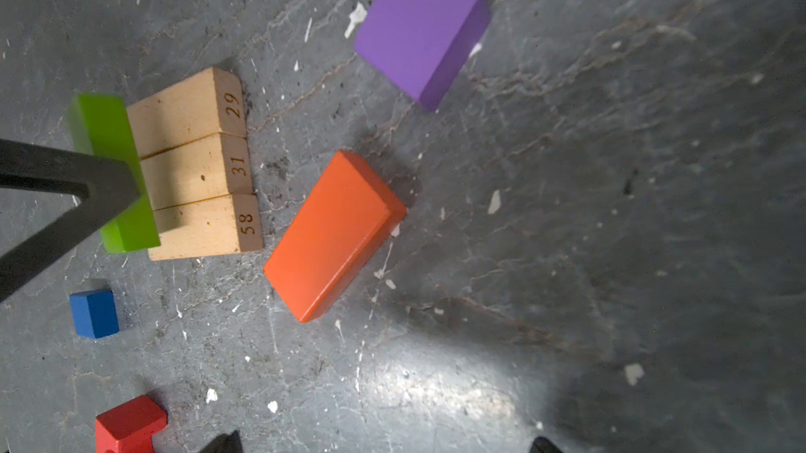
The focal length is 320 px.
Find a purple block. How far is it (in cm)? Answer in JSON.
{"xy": [415, 35], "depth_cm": 9.3}
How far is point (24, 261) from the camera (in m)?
0.107
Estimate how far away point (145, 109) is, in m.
0.159
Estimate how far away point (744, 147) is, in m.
0.076
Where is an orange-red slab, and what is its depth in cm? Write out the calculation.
Location: (336, 234)
Edge pixels: (280, 295), (378, 175)
Apparent span = sqrt((378 - 280)**2 + (295 - 175)**2) = 155 px
True span ~ 6.1 cm
Distance = focal length * true span / apparent span = 320 * 6.1 / 155 = 12.6 cm
